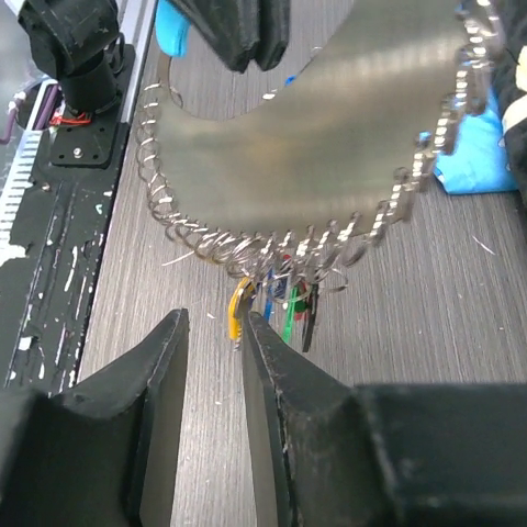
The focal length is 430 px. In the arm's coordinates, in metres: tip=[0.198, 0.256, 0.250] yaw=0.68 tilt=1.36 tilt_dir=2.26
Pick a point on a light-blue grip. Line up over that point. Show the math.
Light-blue grip: pixel (171, 24)
Spot straight below the gripper: (225, 421)
Offset right in the image ≈ -0.019 m
Offset up in the image ≈ 0.122 m
Image right, in the arm's axes = (cos(yaw), sin(yaw)) = (cos(0.68), sin(0.68)) = (0.778, 0.629)
Image up, in the arm's axes = (-sin(yaw), cos(yaw)) = (-0.629, 0.778)
Move = offset right · image right + offset up · image up = -0.019 · (0.778, 0.629) + 0.122 · (-0.629, 0.778) = (-0.092, 0.083) m
New position = tip + move = (0.198, 0.256) + (-0.092, 0.083) = (0.106, 0.339) m
Distance to move = √((-0.092)² + 0.083²) = 0.124 m
Lined up already (within 0.02 m)? 0.124 ≥ 0.02, so no
